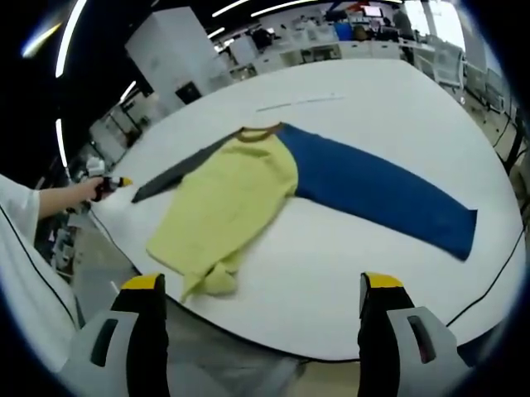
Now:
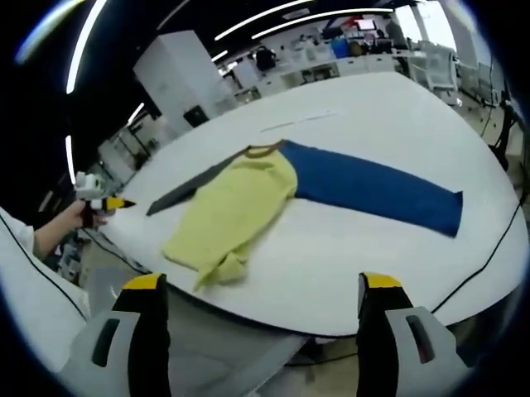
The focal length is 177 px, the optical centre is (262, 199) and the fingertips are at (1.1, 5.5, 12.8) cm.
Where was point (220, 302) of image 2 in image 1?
[209, 314]
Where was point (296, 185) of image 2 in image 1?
[296, 181]
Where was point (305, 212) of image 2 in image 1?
[305, 215]
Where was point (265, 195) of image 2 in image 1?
[260, 189]
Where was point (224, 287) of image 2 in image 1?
[213, 298]
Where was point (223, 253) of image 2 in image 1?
[211, 263]
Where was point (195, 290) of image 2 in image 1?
[182, 299]
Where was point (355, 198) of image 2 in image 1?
[361, 202]
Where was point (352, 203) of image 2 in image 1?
[357, 208]
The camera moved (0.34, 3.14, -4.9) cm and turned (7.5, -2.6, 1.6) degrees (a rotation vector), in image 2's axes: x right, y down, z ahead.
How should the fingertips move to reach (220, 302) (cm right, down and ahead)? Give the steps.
Match in image 1: (209, 314)
Lens distortion: too large to triangulate
Estimated depth ~ 23.3 cm
Right of the camera ~ -6.4 cm
Down from the camera ~ 16.0 cm
Offset = (right, down, depth) - fingertips = (-6.4, 16.0, 23.3) - (1.1, 5.5, 12.8) = (-7.5, 10.5, 10.5) cm
Between the fingers? no
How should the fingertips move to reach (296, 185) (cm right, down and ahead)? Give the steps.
Match in image 1: (296, 181)
Lens distortion: small
Corrected for the turn = (296, 181) rotated by (-7.5, 2.6, -1.6) degrees = (304, 203)
Disparity in y = 203 - 185 = 18 px
Pixels from centre = 203 - 199 = 4 px
Depth = (focal length * move down - pixels from centre * move ahead) / disparity = (177 * 3.14 - 4 * (-4.9)) / 18 = (555.78 - (-19.6)) / 18 = 575.38 / 18 = 32.0 cm
Right of the camera = (x - centre x) * depth / focal length = (296 - 262) * 32.0 / 177 = 6.1 cm
Down from the camera = (y - centre y) * depth / focal length = (185 - 199) * 32.0 / 177 = -2.5 cm
Offset = (right, down, depth) - fingertips = (6.1, -2.5, 32.0) - (1.1, 5.5, 12.8) = (5.0, -8.0, 19.2) cm
Between the fingers? no
